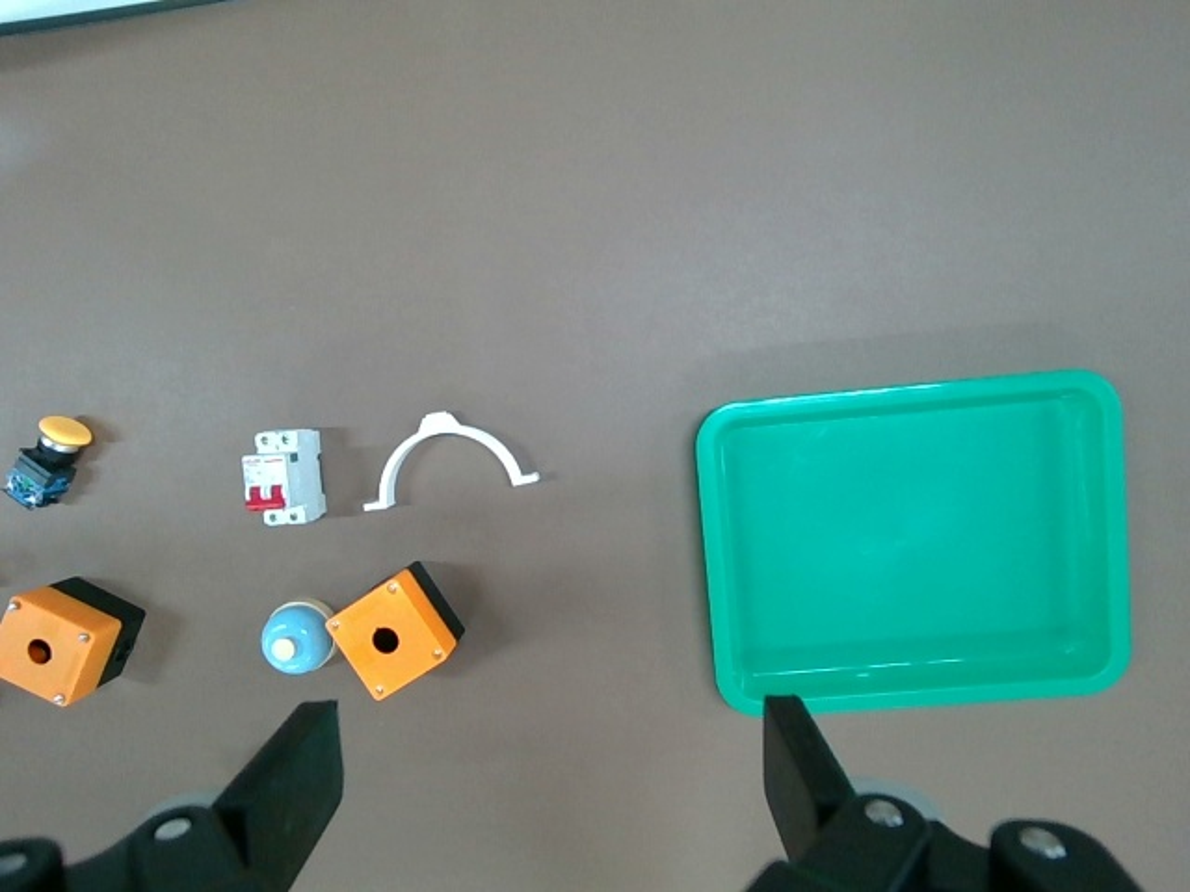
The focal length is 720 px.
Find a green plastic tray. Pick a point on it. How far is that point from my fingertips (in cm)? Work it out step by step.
Where the fingertips would meet: at (552, 710), depth ≈ 16.4 cm
Green plastic tray: at (915, 543), depth ≈ 60.3 cm
Ahead = object depth − fingertip depth = 60.3 − 16.4 = 43.9 cm
Right of the fingertips ≈ 27.7 cm
Down from the fingertips ≈ 2.0 cm
Total distance = √(ahead² + right² + down²) = √(43.9² + 27.7² + 2.0²) = 51.9 cm
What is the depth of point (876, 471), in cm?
60.0
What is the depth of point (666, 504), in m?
0.62
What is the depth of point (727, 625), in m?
0.59
